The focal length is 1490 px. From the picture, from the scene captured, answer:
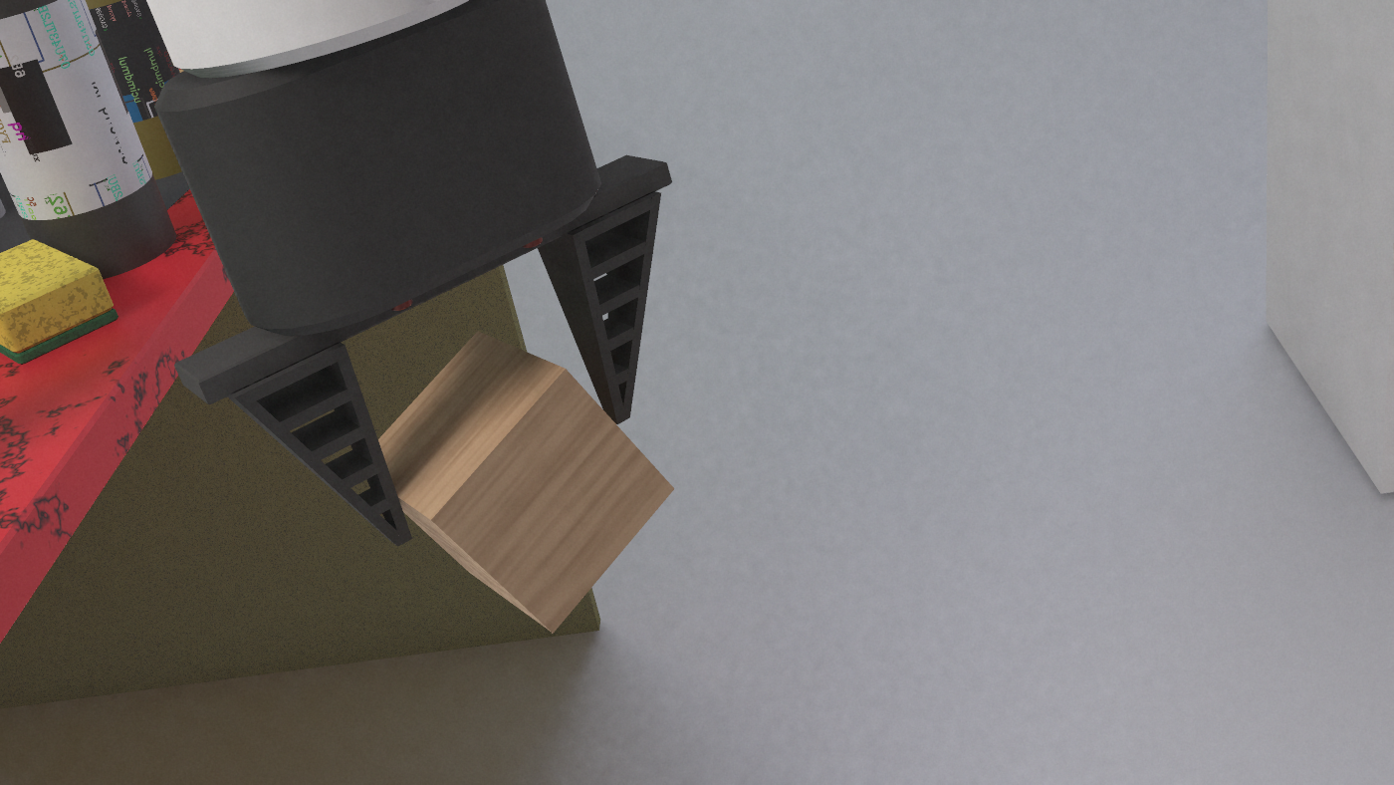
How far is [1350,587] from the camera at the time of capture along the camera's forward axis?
1547 millimetres

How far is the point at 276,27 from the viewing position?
0.936 feet

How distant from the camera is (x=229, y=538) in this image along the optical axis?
166.4cm

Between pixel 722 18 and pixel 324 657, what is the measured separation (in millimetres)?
2453

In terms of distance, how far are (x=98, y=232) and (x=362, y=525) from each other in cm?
85.4

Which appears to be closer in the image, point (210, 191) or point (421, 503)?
point (210, 191)

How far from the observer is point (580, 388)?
348 millimetres

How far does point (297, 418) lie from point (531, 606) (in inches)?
2.83

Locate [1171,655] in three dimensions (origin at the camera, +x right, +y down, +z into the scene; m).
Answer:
(0.481, 0.267, 1.508)

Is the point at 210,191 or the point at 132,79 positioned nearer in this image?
the point at 210,191

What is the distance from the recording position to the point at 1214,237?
2271mm

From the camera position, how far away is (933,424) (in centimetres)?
196.3

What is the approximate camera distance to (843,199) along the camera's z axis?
2.655 meters

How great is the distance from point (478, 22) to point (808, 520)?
154.4 centimetres

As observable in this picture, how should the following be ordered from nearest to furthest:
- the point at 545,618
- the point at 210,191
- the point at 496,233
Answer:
1. the point at 210,191
2. the point at 496,233
3. the point at 545,618

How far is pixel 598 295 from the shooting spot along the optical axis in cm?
37.0

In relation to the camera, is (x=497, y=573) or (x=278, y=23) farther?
(x=497, y=573)

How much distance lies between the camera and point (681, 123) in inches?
124.55

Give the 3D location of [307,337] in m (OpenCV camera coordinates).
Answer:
(-0.085, -0.012, 0.323)

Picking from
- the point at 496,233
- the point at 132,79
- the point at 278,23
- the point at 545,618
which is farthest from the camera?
the point at 132,79

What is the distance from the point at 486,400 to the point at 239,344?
0.059m

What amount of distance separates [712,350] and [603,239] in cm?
188.2

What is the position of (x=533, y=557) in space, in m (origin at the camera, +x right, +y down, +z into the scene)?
(-0.039, 0.039, 0.351)
